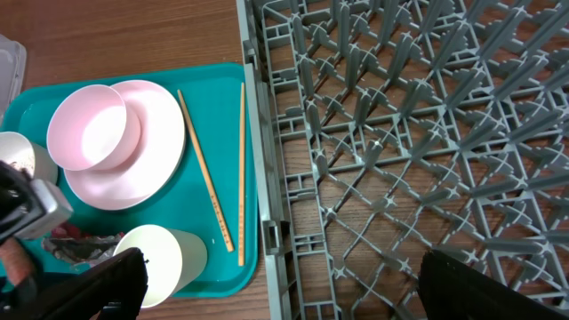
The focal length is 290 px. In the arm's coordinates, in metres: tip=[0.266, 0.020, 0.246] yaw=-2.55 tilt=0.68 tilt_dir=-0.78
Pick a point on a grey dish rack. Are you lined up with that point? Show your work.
Grey dish rack: at (410, 89)
Where the gripper would land if lowered vertically: (316, 239)
Error right in the image ≈ 0.099 m
Error up in the image ≈ 0.148 m
Image right, in the arm's axes = (cos(yaw), sin(yaw)) = (cos(-2.55), sin(-2.55)) = (-0.830, -0.558)
Image up, in the arm's axes = (-sin(yaw), cos(yaw)) = (0.558, -0.830)
Move = error right × image right + error up × image up = 0.099 × (-0.830, -0.558) + 0.148 × (0.558, -0.830) = (0.000, -0.178) m
Target = tip + move = (0.266, 0.020) + (0.000, -0.178) = (0.266, -0.158) m
Length of the move = √(0.000² + (-0.178)²) = 0.178 m
Lined up (within 0.02 m)? 0.178 ≥ 0.02, so no
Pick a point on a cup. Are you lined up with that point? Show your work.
Cup: at (172, 248)
Where the gripper would land if lowered vertically: (316, 239)
Error right in the image ≈ -0.134 m
Error up in the image ≈ -0.008 m
Image right, in the arm's axes = (cos(yaw), sin(yaw)) = (cos(-2.55), sin(-2.55)) = (-0.830, -0.558)
Image up, in the arm's axes = (-sin(yaw), cos(yaw)) = (0.558, -0.830)
Move = error right × image right + error up × image up = -0.134 × (-0.830, -0.558) + (-0.008) × (0.558, -0.830) = (0.107, 0.081) m
Target = tip + move = (0.266, 0.020) + (0.107, 0.081) = (0.373, 0.101) m
Length of the move = √(0.107² + 0.081²) = 0.134 m
Lined up (within 0.02 m)? 0.134 ≥ 0.02, so no
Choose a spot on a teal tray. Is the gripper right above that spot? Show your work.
Teal tray: at (179, 209)
Where the gripper would land if lowered vertically: (316, 239)
Error right in the image ≈ -0.178 m
Error up in the image ≈ 0.035 m
Image right, in the arm's axes = (cos(yaw), sin(yaw)) = (cos(-2.55), sin(-2.55)) = (-0.830, -0.558)
Image up, in the arm's axes = (-sin(yaw), cos(yaw)) = (0.558, -0.830)
Move = error right × image right + error up × image up = -0.178 × (-0.830, -0.558) + 0.035 × (0.558, -0.830) = (0.167, 0.070) m
Target = tip + move = (0.266, 0.020) + (0.167, 0.070) = (0.433, 0.090) m
Length of the move = √(0.167² + 0.070²) = 0.181 m
Lined up (within 0.02 m)? 0.181 ≥ 0.02, so no
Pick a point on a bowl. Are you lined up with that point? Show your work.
Bowl: at (93, 130)
Where the gripper would land if lowered vertically: (316, 239)
Error right in the image ≈ -0.326 m
Error up in the image ≈ 0.151 m
Image right, in the arm's axes = (cos(yaw), sin(yaw)) = (cos(-2.55), sin(-2.55)) = (-0.830, -0.558)
Image up, in the arm's axes = (-sin(yaw), cos(yaw)) = (0.558, -0.830)
Move = error right × image right + error up × image up = -0.326 × (-0.830, -0.558) + 0.151 × (0.558, -0.830) = (0.355, 0.057) m
Target = tip + move = (0.266, 0.020) + (0.355, 0.057) = (0.621, 0.077) m
Length of the move = √(0.355² + 0.057²) = 0.360 m
Lined up (within 0.02 m)? 0.360 ≥ 0.02, so no
